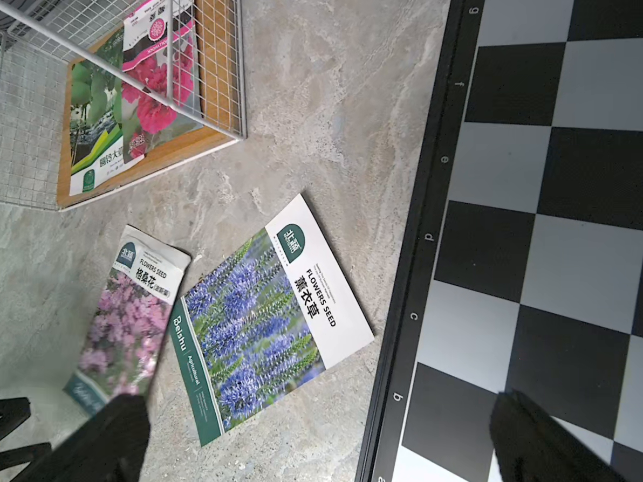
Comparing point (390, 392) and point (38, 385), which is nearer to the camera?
point (390, 392)

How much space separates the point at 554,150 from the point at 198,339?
286 millimetres

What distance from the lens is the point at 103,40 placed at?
0.432m

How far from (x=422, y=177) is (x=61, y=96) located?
0.547 m

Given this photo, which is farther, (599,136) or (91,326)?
(91,326)

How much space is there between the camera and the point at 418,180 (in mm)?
204

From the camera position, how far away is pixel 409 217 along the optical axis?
0.667 ft

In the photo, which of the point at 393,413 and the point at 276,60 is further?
the point at 276,60

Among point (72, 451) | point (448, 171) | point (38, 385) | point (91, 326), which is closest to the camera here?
point (72, 451)

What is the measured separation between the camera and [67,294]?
0.436 metres

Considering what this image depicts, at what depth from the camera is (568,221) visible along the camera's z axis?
0.554 feet

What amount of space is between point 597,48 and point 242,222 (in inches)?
9.89

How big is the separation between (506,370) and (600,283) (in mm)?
54

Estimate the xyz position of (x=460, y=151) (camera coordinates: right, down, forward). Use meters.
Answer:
(0.075, -0.046, 0.194)

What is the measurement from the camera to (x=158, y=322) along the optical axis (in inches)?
13.57

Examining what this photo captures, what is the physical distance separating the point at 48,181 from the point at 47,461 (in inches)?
21.48

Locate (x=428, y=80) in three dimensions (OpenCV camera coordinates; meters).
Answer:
(0.074, -0.104, 0.244)

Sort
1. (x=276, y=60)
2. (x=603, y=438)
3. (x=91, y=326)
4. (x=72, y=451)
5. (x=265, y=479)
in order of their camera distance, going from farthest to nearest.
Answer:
(x=91, y=326), (x=276, y=60), (x=265, y=479), (x=603, y=438), (x=72, y=451)

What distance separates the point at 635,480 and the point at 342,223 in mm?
183

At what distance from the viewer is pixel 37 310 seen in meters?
0.466

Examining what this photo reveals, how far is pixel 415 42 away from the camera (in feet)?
0.819

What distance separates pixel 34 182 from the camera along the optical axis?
51.4 cm

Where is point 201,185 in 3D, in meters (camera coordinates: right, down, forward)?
(-0.113, -0.050, 0.338)
